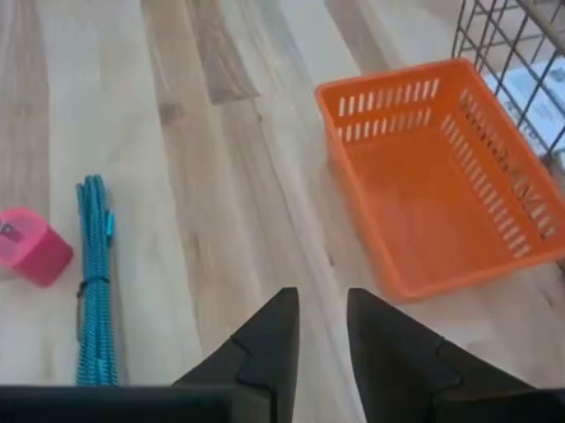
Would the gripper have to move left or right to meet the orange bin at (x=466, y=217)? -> Right
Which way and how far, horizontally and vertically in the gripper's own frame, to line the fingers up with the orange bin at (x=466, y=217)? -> Right: 11.7 centimeters, then down: 3.6 centimeters
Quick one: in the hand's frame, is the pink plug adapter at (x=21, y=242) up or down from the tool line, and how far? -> Down: 3.4 centimeters
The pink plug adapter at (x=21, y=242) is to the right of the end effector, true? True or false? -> False
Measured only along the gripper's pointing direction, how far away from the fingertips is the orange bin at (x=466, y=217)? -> 17.8 centimeters
